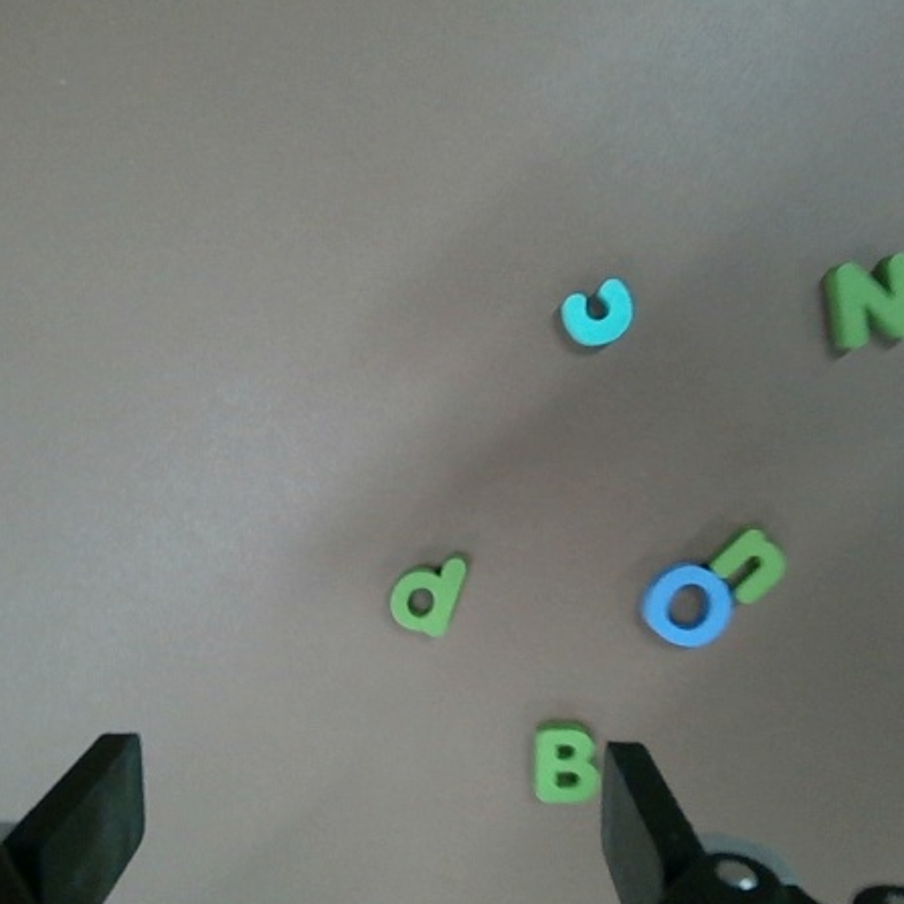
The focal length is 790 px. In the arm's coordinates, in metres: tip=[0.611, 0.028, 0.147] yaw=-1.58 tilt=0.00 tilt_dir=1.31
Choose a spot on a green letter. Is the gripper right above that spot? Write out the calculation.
Green letter: at (864, 302)
Going straight down, the gripper lands at: (398, 610)
Error right in the image: about 0.179 m
Error up in the image: about 0.115 m
Image right, in the arm's axes = (cos(yaw), sin(yaw)) = (cos(-1.58), sin(-1.58)) = (-0.009, -1.000)
Image up, in the arm's axes = (-sin(yaw), cos(yaw)) = (1.000, -0.009)
Move = error right * image right + error up * image up = 0.179 * (-0.009, -1.000) + 0.115 * (1.000, -0.009) = (0.113, -0.180) m
New position = tip + move = (0.611, 0.028) + (0.113, -0.180) = (0.724, -0.152) m
Distance to move = sqrt(0.113^2 + (-0.180)^2) = 0.213 m
Lined up (within 0.02 m)? 0.213 >= 0.02, so no
